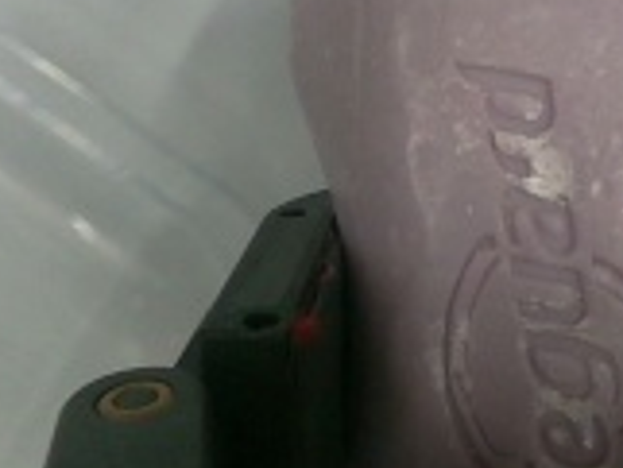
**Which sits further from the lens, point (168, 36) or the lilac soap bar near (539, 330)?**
Looks like point (168, 36).

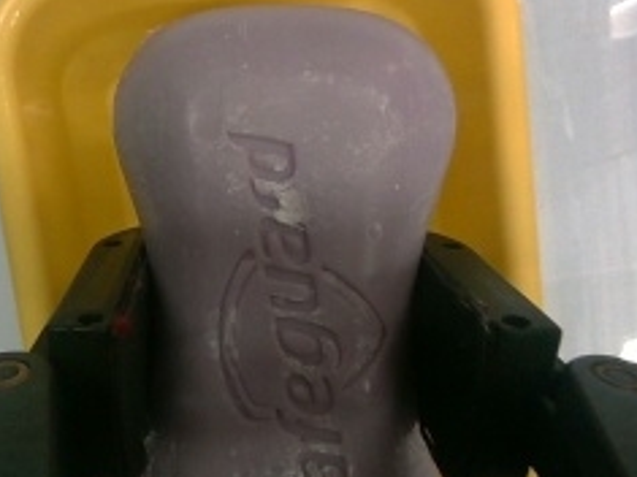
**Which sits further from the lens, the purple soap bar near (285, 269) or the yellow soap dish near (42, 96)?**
Looks like the yellow soap dish.

